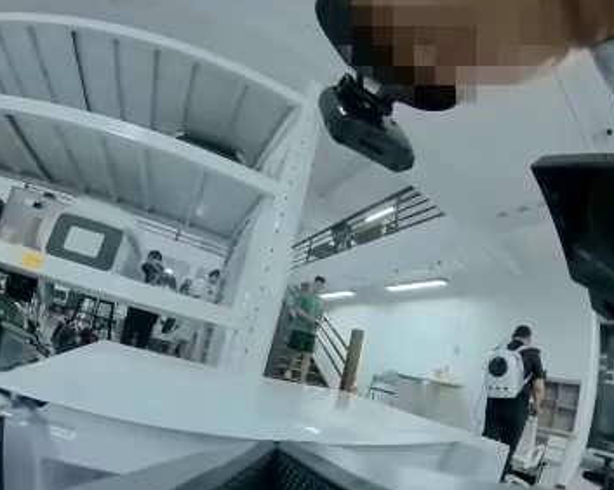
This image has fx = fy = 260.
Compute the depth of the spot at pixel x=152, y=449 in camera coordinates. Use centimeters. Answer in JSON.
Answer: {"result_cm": 8.3}
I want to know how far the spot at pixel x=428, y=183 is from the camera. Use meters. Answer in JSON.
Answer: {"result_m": 2.289}
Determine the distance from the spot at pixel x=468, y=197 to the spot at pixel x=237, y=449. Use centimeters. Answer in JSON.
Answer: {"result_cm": 306.9}
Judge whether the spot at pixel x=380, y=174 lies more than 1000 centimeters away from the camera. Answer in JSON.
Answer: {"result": false}
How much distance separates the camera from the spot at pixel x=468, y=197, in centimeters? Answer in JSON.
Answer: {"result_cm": 258.8}
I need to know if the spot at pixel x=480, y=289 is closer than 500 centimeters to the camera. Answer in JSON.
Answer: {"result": true}
